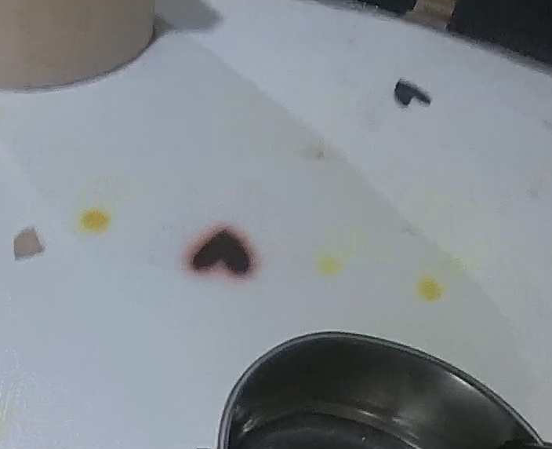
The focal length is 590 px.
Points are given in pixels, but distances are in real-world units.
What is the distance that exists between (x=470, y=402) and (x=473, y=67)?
34.8 cm

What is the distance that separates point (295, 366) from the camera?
6.84 inches

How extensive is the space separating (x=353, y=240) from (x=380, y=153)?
7.7 centimetres

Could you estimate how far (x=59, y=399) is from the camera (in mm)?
213

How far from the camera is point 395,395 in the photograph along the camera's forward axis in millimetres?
183

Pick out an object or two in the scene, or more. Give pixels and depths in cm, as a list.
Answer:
- white tablecloth [157, 164]: 30.7 cm
- shiny steel bowl [370, 423]: 18.1 cm

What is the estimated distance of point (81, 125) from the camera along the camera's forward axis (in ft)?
1.041

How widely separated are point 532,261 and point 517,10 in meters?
0.620

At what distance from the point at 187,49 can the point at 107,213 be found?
0.158m

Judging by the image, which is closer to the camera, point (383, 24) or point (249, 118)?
point (249, 118)

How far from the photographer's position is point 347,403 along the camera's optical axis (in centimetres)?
18.1

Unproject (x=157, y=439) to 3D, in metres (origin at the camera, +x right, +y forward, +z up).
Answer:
(-0.045, 0.211, -0.082)

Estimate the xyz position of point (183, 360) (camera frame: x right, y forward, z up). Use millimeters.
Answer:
(-38, 235, -56)

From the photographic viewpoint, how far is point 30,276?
0.247 m

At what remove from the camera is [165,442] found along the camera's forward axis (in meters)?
0.211

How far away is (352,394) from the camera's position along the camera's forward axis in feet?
0.594

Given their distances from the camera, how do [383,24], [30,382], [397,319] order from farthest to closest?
[383,24] → [397,319] → [30,382]

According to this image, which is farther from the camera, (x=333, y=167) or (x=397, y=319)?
(x=333, y=167)
